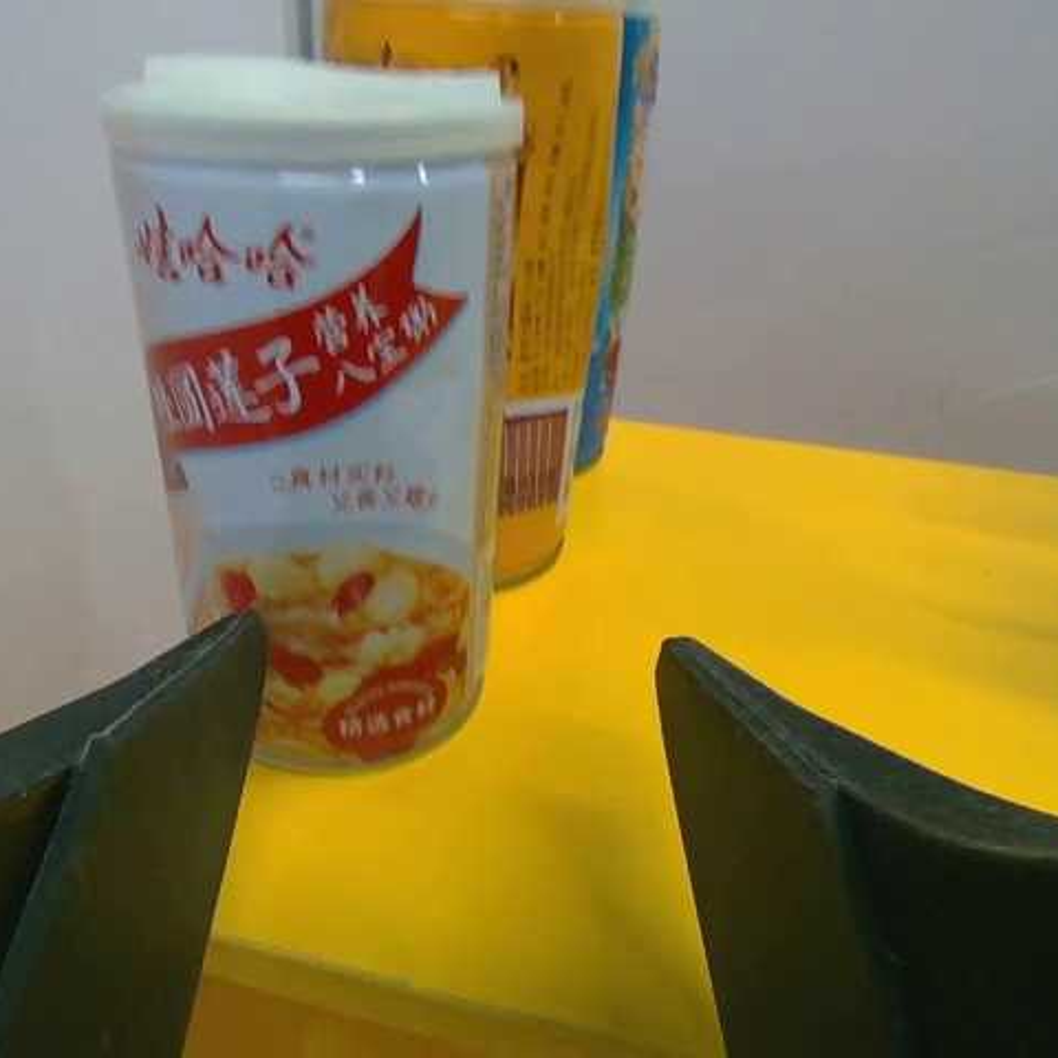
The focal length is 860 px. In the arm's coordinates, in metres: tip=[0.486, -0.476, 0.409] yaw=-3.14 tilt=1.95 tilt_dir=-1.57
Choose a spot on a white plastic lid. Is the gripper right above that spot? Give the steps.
White plastic lid: pixel (201, 109)
Going straight down, the gripper lands at: (459, 803)
Error right in the image ≈ -0.034 m
Error up in the image ≈ 0.005 m
Image right, in the arm's axes = (cos(yaw), sin(yaw)) = (cos(-3.14), sin(-3.14)) = (-1.000, -0.002)
Image up, in the arm's axes = (-sin(yaw), cos(yaw)) = (0.002, -1.000)
Move = error right · image right + error up · image up = -0.034 · (-1.000, -0.002) + 0.005 · (0.002, -1.000) = (0.034, -0.005) m
Goal = tip + move = (0.486, -0.476) + (0.034, -0.005) = (0.520, -0.481) m
Length of the move = √(0.034² + (-0.005)²) = 0.034 m
Lined up (within 0.02 m)? 0.034 ≥ 0.02, so no
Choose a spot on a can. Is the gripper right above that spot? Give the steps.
Can: pixel (314, 210)
Going straight down, the gripper lands at: (459, 803)
Error right in the image ≈ -0.019 m
Error up in the image ≈ 0.001 m
Image right, in the arm's axes = (cos(yaw), sin(yaw)) = (cos(-3.14), sin(-3.14)) = (-1.000, -0.002)
Image up, in the arm's axes = (-sin(yaw), cos(yaw)) = (0.002, -1.000)
Move = error right · image right + error up · image up = -0.019 · (-1.000, -0.002) + 0.001 · (0.002, -1.000) = (0.019, -0.001) m
Goal = tip + move = (0.486, -0.476) + (0.019, -0.001) = (0.505, -0.477) m
Length of the move = √(0.019² + (-0.001)²) = 0.019 m
Lined up (within 0.02 m)? 0.019 < 0.02, so yes
